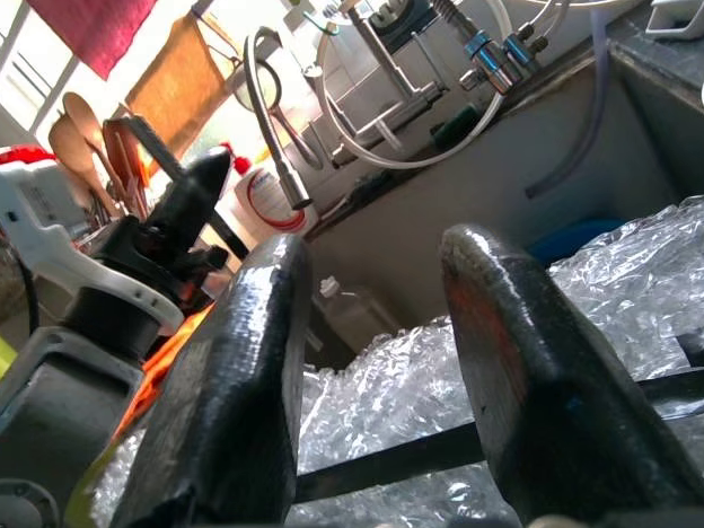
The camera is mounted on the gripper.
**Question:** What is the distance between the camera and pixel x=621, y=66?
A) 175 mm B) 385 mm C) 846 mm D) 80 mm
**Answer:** B

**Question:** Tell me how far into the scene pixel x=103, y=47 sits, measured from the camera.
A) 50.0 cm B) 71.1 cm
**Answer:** B

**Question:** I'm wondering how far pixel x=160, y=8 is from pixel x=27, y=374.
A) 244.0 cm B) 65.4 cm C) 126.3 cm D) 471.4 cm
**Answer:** B

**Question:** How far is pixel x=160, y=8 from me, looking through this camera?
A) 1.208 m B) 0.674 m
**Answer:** B

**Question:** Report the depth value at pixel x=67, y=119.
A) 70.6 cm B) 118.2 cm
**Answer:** A

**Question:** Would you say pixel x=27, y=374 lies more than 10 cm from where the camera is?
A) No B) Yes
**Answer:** B

